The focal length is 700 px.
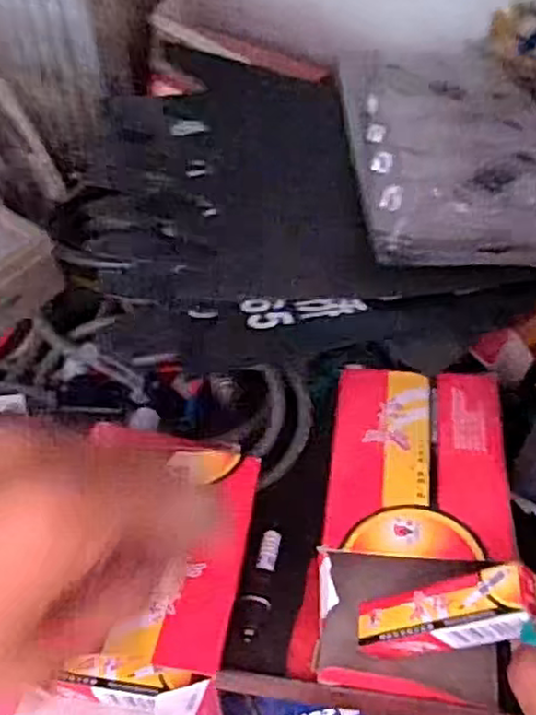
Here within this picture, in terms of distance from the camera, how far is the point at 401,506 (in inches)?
13.29

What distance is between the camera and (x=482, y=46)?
2.018 ft

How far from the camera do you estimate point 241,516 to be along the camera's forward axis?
0.35m

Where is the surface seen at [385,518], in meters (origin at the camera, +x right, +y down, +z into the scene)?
(0.058, 0.081, 0.334)

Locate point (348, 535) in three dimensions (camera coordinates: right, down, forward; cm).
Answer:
(4.0, 8.8, 32.9)

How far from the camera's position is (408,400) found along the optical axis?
38.8 centimetres

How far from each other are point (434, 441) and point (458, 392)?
0.126 feet

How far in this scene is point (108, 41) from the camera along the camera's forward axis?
1.773 feet

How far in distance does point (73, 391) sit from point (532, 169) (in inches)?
13.09

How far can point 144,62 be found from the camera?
564 mm

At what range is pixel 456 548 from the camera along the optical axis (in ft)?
1.04

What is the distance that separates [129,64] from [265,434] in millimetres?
304

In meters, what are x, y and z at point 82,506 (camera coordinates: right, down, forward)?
(-0.050, 0.042, 0.189)

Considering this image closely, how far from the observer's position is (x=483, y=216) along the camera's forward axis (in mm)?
452

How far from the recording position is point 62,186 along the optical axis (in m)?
0.59

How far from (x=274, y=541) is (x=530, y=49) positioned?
47.1cm
